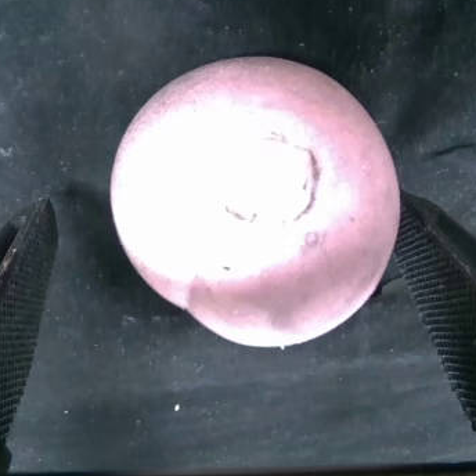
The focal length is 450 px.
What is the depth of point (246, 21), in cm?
10.5
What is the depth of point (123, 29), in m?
0.104
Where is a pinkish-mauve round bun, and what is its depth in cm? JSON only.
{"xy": [256, 188], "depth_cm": 8.1}
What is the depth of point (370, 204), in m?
0.089
